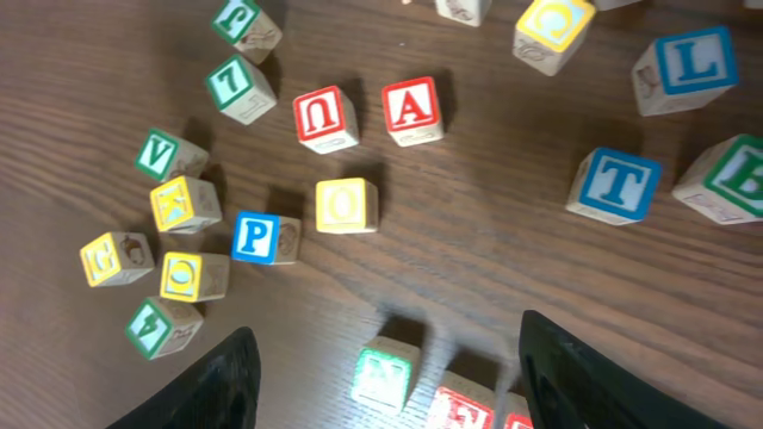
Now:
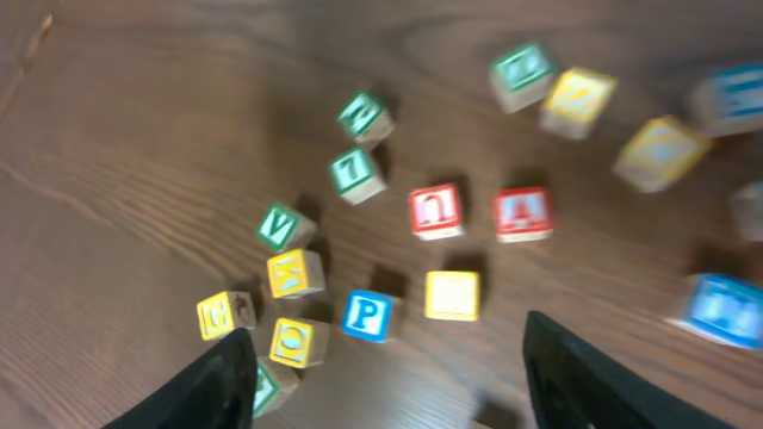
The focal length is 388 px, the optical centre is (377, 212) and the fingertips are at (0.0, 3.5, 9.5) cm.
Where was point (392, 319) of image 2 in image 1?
[285, 240]
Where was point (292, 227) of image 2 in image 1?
[173, 153]
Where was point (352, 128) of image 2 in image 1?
[229, 33]
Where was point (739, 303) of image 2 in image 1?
[635, 175]
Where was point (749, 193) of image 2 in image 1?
[646, 61]
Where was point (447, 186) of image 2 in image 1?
[331, 87]
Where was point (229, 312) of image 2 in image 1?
[115, 254]
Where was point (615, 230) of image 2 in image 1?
[514, 121]
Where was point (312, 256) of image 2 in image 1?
[203, 185]
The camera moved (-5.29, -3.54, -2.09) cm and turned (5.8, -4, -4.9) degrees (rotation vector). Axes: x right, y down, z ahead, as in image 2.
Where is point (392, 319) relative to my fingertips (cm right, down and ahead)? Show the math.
Match in image 1: (285, 240)
Lens distortion: small
Corrected for the turn = (285, 240) rotated by (-5.8, 4, 4.9) degrees = (309, 272)
Shift in x = 309 - 392 = -83 px
Pixels from centre = 309 - 377 = -68 px
Depth = (focal length * move right - pixels from centre * move ahead) / shift = (388 * (-5.29) - (-68) * (-2.09)) / (-83) = (-2052.52 - 142.12) / (-83) = -2194.64 / (-83) = 26.4 cm
Right of the camera = (x - centre x) * depth / focal length = (392 - 377) * 26.4 / 388 = 1.0 cm
Down from the camera = (y - centre y) * depth / focal length = (319 - 212) * 26.4 / 388 = 7.3 cm
From the fingertips = (right, down, depth) - fingertips = (1.0, 7.3, 26.4) - (0.0, 3.5, 9.5) = (1.0, 3.8, 16.9) cm
Would closing now pinch that exact spot? no
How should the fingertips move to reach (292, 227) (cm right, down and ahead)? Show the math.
Match in image 1: (173, 153)
Lens distortion: small
Corrected for the turn = (173, 153) rotated by (-5.8, 4, 4.9) degrees = (212, 179)
Shift in x = 212 - 292 = -80 px
Pixels from centre = 212 - 377 = -165 px
Depth = (focal length * move right - pixels from centre * move ahead) / shift = (388 * (-5.29) - (-165) * (-2.09)) / (-80) = (-2052.52 - 344.85) / (-80) = -2397.37 / (-80) = 30.0 cm
Right of the camera = (x - centre x) * depth / focal length = (292 - 377) * 30.0 / 388 = -6.6 cm
Down from the camera = (y - centre y) * depth / focal length = (227 - 212) * 30.0 / 388 = 1.2 cm
From the fingertips = (right, down, depth) - fingertips = (-6.6, 1.2, 30.0) - (0.0, 3.5, 9.5) = (-6.6, -2.3, 20.5) cm
Would closing now pinch that exact spot? no
